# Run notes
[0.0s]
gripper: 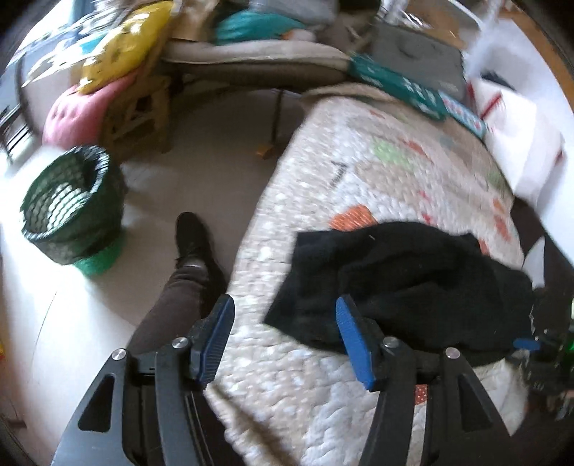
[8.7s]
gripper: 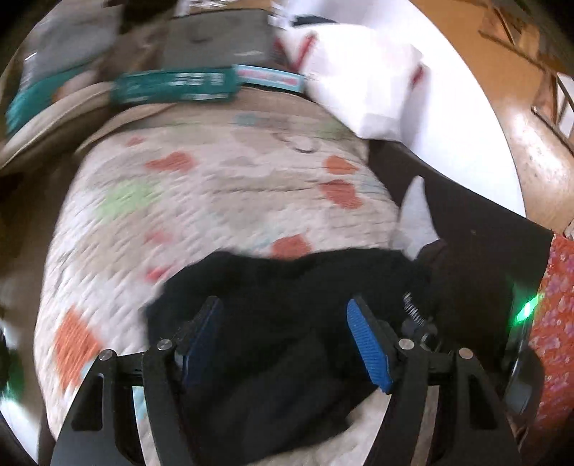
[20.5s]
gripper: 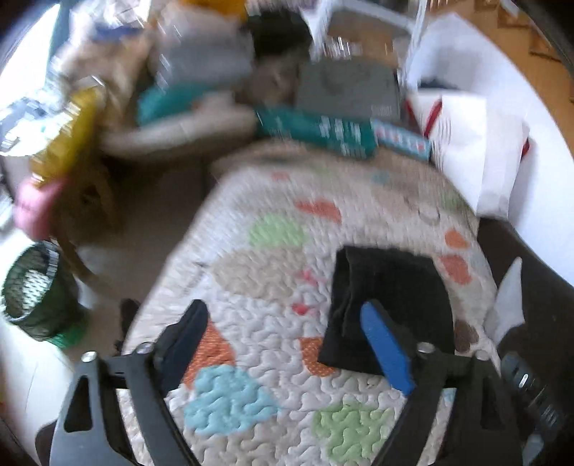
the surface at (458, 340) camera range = 25.5 cm
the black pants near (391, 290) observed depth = 25.9 cm
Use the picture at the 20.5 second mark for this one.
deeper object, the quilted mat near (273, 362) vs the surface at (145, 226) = The surface at (145, 226)
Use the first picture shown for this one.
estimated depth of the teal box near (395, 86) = 44.5 cm
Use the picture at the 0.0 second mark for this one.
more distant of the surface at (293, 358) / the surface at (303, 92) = The surface at (303, 92)
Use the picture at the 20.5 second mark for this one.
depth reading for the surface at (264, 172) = 49.6 cm
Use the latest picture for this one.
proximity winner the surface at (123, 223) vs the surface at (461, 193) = The surface at (461, 193)
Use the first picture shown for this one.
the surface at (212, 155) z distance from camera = 71.5 cm
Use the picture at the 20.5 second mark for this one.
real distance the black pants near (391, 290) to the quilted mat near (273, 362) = 17.1 cm
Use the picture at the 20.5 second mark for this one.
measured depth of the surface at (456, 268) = 36.0 cm
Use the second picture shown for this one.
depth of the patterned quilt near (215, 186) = 33.2 cm
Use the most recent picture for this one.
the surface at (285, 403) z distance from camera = 18.6 cm
